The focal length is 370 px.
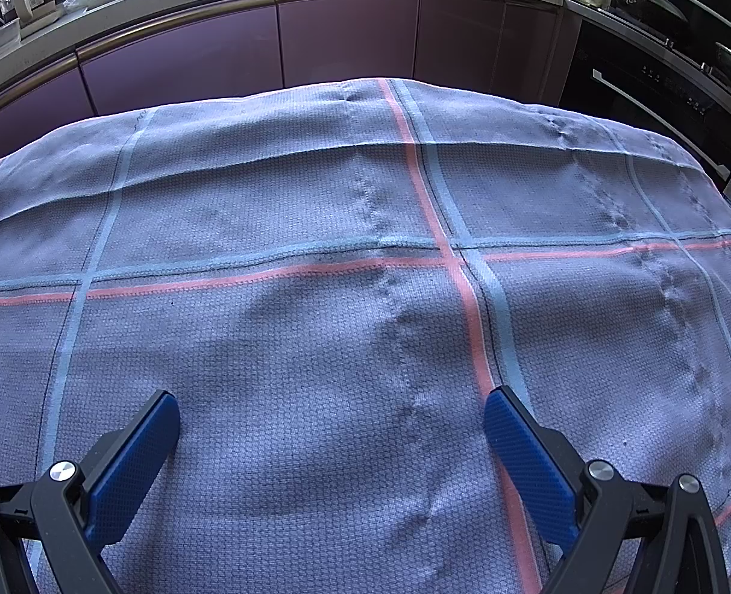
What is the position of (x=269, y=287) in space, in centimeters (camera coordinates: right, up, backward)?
(-3.6, 0.3, -13.7)

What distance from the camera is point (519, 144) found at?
0.641 feet

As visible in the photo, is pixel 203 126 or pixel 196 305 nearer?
pixel 196 305

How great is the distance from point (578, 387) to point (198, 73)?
0.650 m

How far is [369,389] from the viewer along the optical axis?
116 millimetres

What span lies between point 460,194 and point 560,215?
0.058m

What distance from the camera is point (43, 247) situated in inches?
5.61

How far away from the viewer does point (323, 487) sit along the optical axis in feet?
0.321

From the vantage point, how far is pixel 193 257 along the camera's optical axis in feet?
0.473

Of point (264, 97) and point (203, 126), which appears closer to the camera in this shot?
point (203, 126)

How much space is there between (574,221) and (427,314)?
107 millimetres

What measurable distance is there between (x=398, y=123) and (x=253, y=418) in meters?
0.170

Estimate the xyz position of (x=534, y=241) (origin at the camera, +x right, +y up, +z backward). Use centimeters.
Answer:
(8.0, 2.6, -16.1)

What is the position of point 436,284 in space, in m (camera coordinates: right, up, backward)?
(0.027, 0.005, -0.140)

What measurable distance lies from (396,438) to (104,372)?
0.354 ft

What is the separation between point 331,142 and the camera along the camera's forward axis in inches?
7.21

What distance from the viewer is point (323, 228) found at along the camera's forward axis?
0.506 feet

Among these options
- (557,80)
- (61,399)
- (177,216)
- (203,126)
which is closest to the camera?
(61,399)

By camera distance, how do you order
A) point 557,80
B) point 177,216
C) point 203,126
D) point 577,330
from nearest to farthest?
point 577,330
point 177,216
point 203,126
point 557,80

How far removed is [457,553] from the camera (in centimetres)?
8.8

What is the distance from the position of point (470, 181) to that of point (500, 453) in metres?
0.133

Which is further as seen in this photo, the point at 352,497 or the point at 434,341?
the point at 434,341

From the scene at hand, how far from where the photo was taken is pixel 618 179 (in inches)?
7.79
